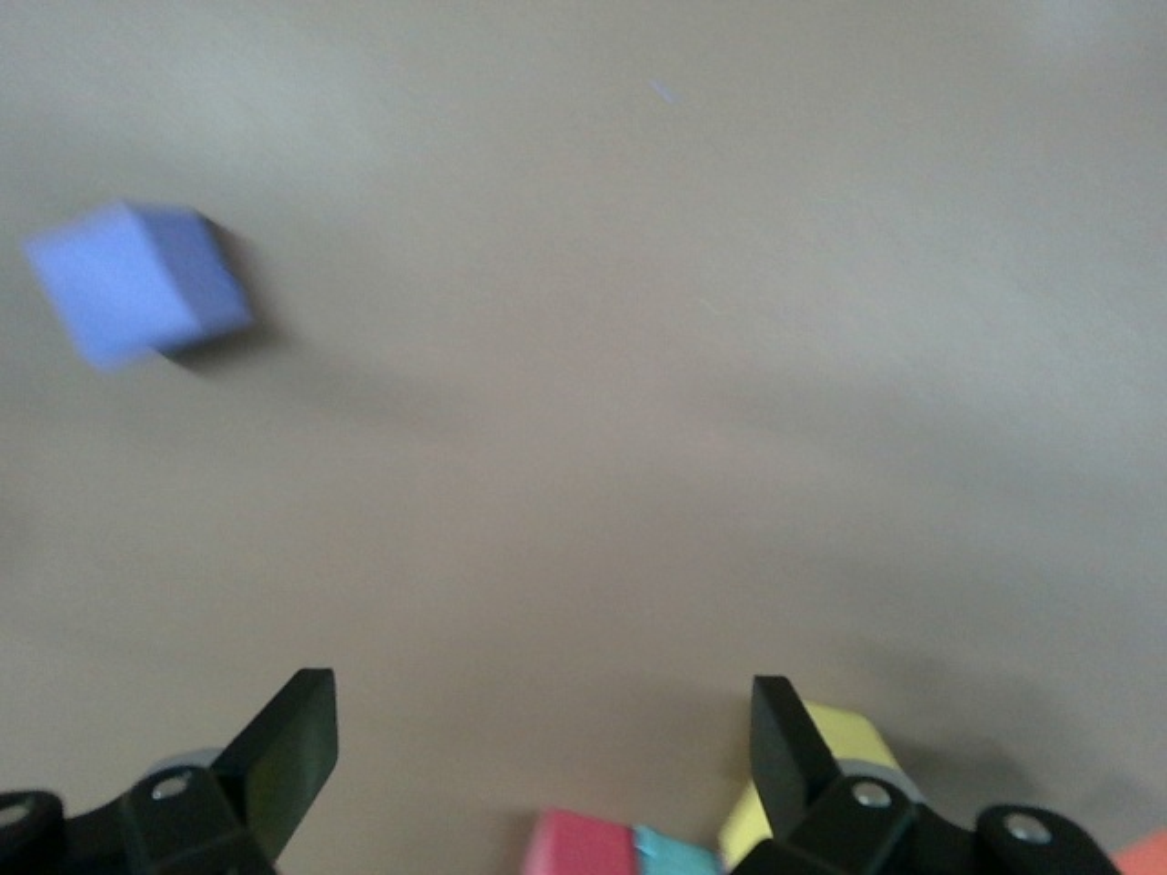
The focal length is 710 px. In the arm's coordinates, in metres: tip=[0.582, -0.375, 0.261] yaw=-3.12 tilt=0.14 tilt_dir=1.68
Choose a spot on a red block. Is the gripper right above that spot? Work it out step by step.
Red block: pixel (569, 843)
Spot straight below the gripper: (565, 447)
Gap right in the image ≈ -0.005 m
Gap up in the image ≈ -0.269 m
Image right, in the arm's axes = (cos(yaw), sin(yaw)) = (cos(-3.12), sin(-3.12)) = (-1.000, -0.022)
Image up, in the arm's axes = (-sin(yaw), cos(yaw)) = (0.022, -1.000)
Move = gap right × image right + gap up × image up = -0.005 × (-1.000, -0.022) + (-0.269) × (0.022, -1.000) = (-0.001, 0.269) m
Target = tip + move = (0.582, -0.375) + (-0.001, 0.269) = (0.581, -0.106) m
Distance to move = √((-0.001)² + 0.269²) = 0.269 m
Lined up (within 0.02 m)? 0.269 ≥ 0.02, so no
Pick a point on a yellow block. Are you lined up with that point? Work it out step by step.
Yellow block: pixel (848, 733)
Spot straight below the gripper: (565, 447)
Gap right in the image ≈ 0.178 m
Gap up in the image ≈ -0.190 m
Image right, in the arm's axes = (cos(yaw), sin(yaw)) = (cos(-3.12), sin(-3.12)) = (-1.000, -0.022)
Image up, in the arm's axes = (-sin(yaw), cos(yaw)) = (0.022, -1.000)
Move = gap right × image right + gap up × image up = 0.178 × (-1.000, -0.022) + (-0.190) × (0.022, -1.000) = (-0.182, 0.186) m
Target = tip + move = (0.582, -0.375) + (-0.182, 0.186) = (0.400, -0.189) m
Distance to move = √((-0.182)² + 0.186²) = 0.260 m
Lined up (within 0.02 m)? 0.260 ≥ 0.02, so no
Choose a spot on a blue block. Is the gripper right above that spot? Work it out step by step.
Blue block: pixel (139, 283)
Spot straight below the gripper: (565, 447)
Gap right in the image ≈ -0.202 m
Gap up in the image ≈ 0.101 m
Image right, in the arm's axes = (cos(yaw), sin(yaw)) = (cos(-3.12), sin(-3.12)) = (-1.000, -0.022)
Image up, in the arm's axes = (-sin(yaw), cos(yaw)) = (0.022, -1.000)
Move = gap right × image right + gap up × image up = -0.202 × (-1.000, -0.022) + 0.101 × (0.022, -1.000) = (0.204, -0.097) m
Target = tip + move = (0.582, -0.375) + (0.204, -0.097) = (0.786, -0.472) m
Distance to move = √(0.204² + (-0.097)²) = 0.226 m
Lined up (within 0.02 m)? 0.226 ≥ 0.02, so no
